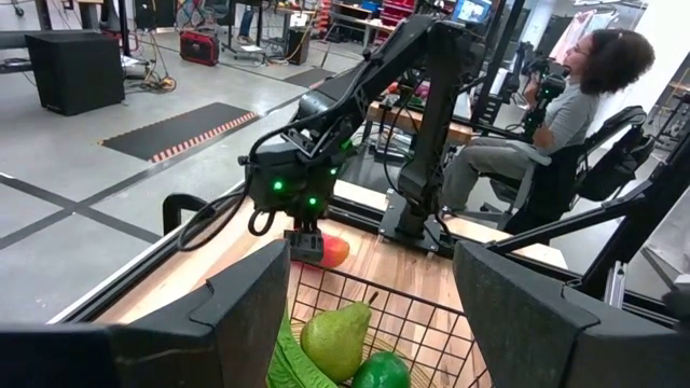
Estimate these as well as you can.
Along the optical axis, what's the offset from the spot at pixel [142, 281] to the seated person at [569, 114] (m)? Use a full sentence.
The additional distance from the camera to the seated person at [569, 114], beyond the spot at pixel [142, 281], is 0.87 m.
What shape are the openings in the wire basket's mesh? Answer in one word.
Square
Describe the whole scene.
A black robot arm with green lights reaches down to a red and orange object on a wooden work surface, beside a wire basket holding green produce-like items. A person with dark curly hair sits on a chair behind it, holding a black device. The background is a large workshop with a grey floor, dark mats and assorted equipment.
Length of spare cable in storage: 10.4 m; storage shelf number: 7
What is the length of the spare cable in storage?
The spare cable in storage is 10.4 m long.
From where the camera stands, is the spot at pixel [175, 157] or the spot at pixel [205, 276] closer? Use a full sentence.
In the depth comparison of the spot at pixel [175, 157] and the spot at pixel [205, 276], the closer one is the spot at pixel [205, 276].
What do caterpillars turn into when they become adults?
Butterflies or moths
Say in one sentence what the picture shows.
A gripper's view of a wire basket of green items on a wooden surface, with a black robot arm and a seated person beyond it in a workshop.
